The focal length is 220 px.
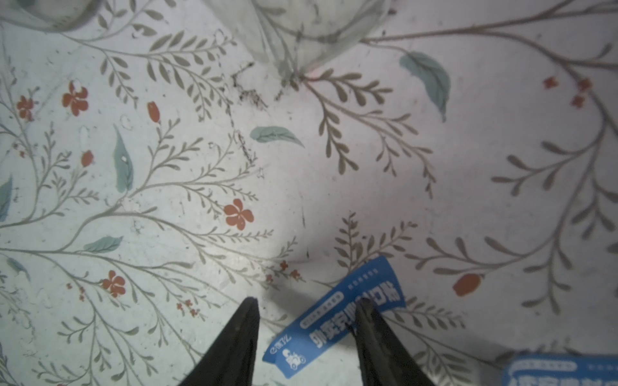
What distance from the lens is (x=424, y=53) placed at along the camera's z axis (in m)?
0.082

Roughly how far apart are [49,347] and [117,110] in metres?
0.153

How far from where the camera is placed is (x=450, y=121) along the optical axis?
0.083 metres

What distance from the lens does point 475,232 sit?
86 millimetres

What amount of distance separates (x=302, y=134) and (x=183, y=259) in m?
0.086

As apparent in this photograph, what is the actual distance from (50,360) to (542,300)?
0.274 m

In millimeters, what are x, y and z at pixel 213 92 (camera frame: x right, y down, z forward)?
(-43, -41, 100)

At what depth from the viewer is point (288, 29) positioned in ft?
0.296

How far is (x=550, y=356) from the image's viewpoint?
86 millimetres

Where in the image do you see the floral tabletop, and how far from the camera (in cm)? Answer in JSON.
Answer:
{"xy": [468, 168], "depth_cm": 8.4}

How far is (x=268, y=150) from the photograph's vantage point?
0.098 meters

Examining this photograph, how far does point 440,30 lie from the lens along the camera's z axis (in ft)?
0.263

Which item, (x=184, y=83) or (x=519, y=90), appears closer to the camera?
(x=519, y=90)

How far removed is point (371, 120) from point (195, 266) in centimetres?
10.8

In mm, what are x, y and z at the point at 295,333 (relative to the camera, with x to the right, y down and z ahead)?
(-5, 66, 106)

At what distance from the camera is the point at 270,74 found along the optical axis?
94mm

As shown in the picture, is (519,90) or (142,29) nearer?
(519,90)

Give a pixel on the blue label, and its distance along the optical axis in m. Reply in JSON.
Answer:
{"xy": [331, 320], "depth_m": 0.102}
